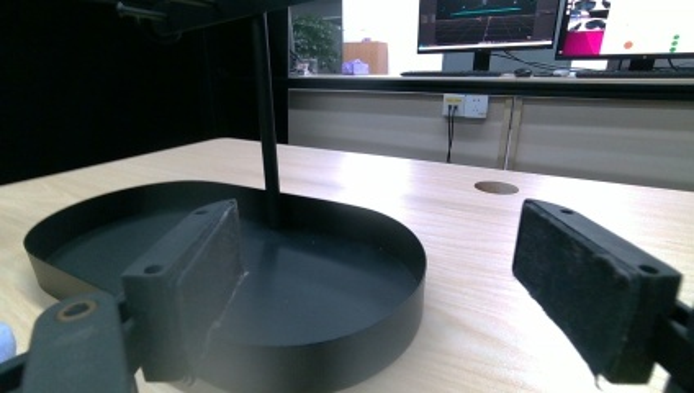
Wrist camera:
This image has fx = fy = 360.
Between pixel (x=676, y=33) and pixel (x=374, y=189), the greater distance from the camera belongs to pixel (x=676, y=33).
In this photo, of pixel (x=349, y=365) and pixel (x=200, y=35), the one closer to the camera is pixel (x=349, y=365).
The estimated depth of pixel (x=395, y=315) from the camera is 163 mm.
